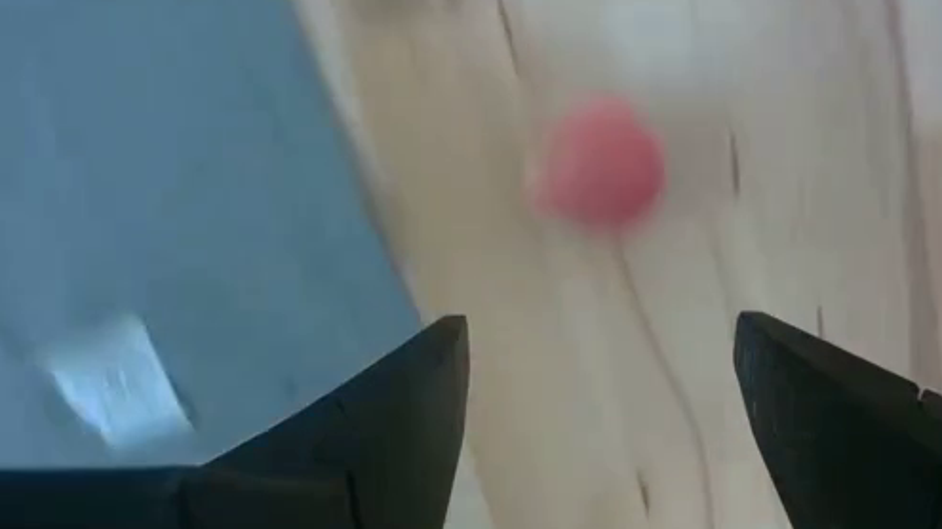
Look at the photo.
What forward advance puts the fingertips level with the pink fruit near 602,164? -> 56 millimeters
